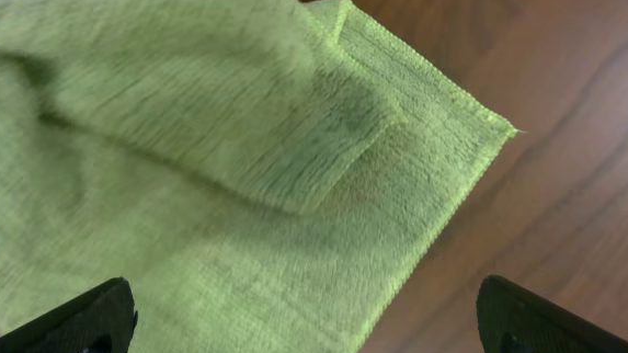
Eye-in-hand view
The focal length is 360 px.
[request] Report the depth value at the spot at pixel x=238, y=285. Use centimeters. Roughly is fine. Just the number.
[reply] 16
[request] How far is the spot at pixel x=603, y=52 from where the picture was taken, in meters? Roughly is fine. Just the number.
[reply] 0.19
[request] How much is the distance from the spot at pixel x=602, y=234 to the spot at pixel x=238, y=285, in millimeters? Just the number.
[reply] 172
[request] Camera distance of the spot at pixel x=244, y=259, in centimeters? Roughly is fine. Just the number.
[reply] 17
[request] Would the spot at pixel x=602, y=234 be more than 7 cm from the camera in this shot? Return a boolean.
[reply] True
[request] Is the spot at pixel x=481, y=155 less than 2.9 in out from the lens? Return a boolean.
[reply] False
